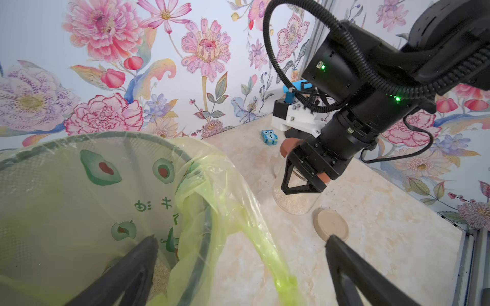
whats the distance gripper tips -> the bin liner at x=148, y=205 Something like 22.3 centimeters.
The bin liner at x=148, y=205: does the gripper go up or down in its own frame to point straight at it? It's down in the gripper's frame.
